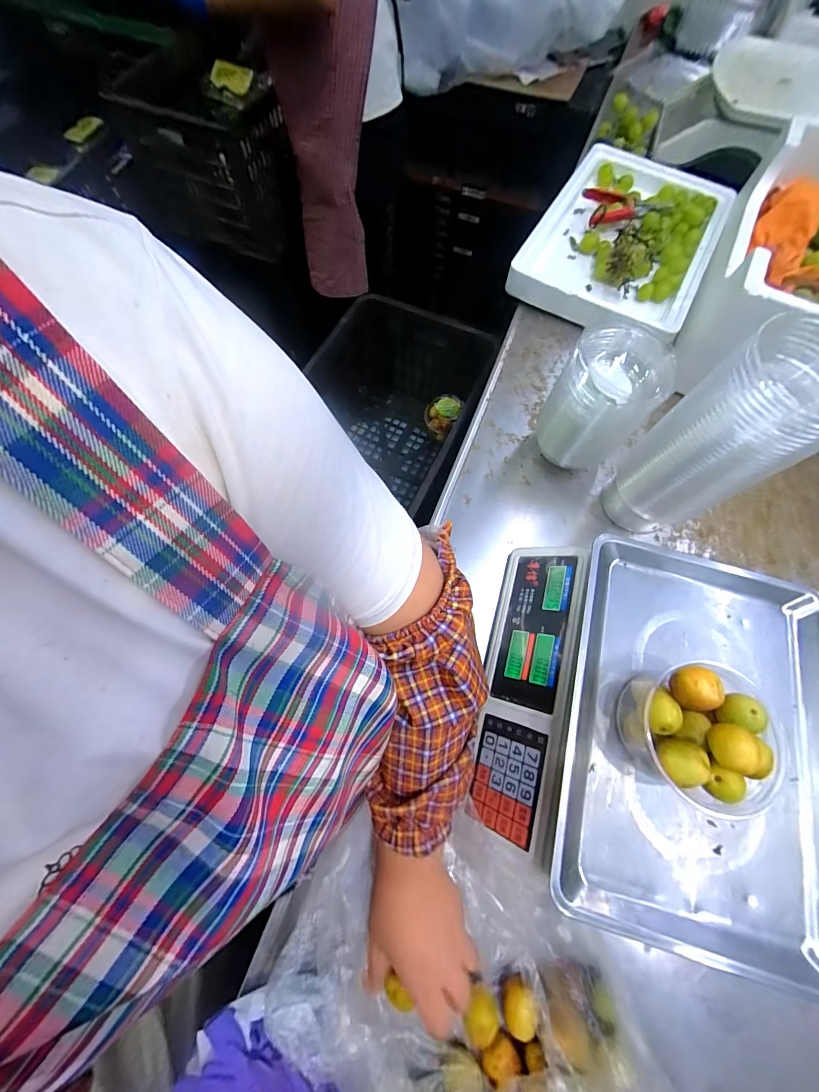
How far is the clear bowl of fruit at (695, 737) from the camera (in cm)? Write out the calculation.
Endpoints: (619, 740), (783, 740)
Real size ≈ 14.1 cm
Apparent size = 783 − 619 = 164 px
Focal length ≈ 370 px
Distance = focal length × real size / apparent size = 370 × 14.1 / 164 = 31.8 cm
